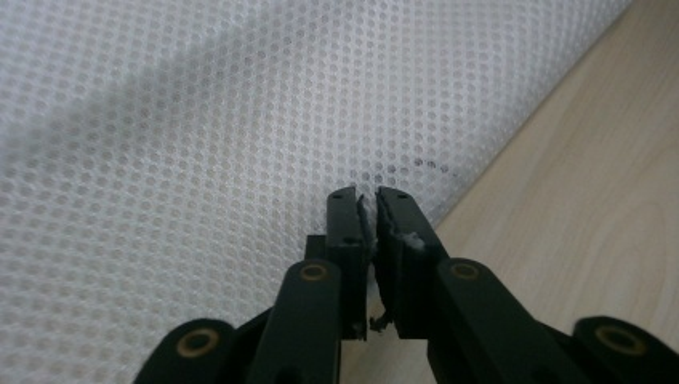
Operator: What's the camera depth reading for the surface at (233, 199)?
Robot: The depth is 9.6cm.
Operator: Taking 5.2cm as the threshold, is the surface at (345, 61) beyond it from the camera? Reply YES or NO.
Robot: YES
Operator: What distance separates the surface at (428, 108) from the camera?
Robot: About 10.7cm from the camera.
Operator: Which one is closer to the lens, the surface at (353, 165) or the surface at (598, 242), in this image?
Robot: The surface at (353, 165) is in front.
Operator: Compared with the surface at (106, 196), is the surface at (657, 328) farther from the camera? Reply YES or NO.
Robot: YES
